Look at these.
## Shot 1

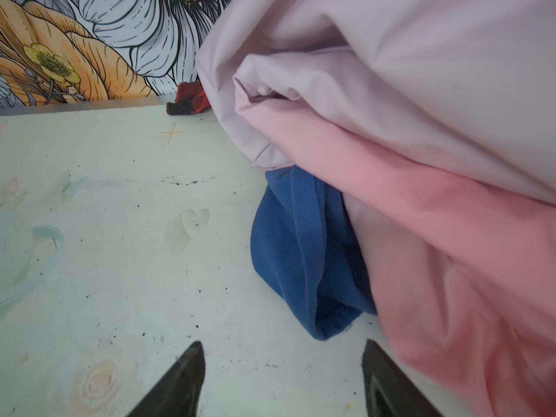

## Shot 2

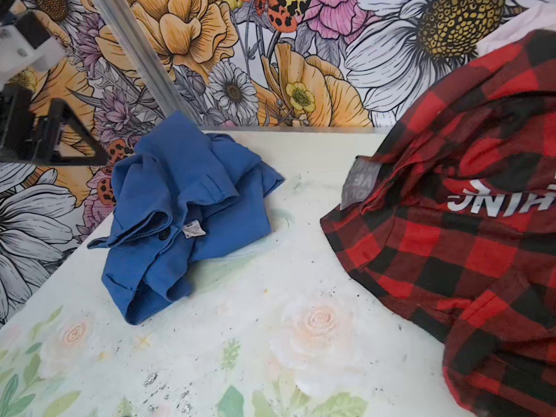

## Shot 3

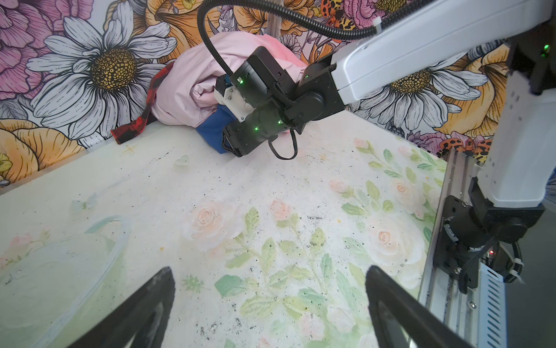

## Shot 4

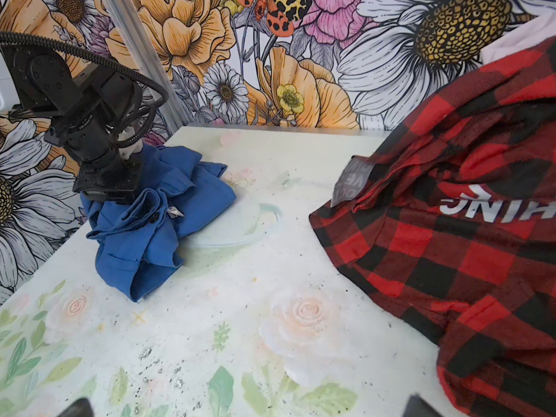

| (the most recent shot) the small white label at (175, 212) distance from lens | 49.4cm. |
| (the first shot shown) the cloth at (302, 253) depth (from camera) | 13.7cm. |
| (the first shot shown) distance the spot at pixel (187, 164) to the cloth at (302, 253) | 21.2cm. |
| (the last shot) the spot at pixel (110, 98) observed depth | 40.9cm. |
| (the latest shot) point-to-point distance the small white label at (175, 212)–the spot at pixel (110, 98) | 17.8cm. |
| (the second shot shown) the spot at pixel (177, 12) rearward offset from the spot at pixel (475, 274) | 36.1cm. |
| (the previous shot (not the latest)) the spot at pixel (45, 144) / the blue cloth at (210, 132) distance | 34.8cm. |
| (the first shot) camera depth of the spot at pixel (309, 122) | 13.2cm. |
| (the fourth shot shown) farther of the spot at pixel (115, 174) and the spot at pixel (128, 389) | The spot at pixel (115, 174). |
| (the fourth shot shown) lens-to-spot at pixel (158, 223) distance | 44.3cm. |
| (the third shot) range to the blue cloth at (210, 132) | 49.6cm. |
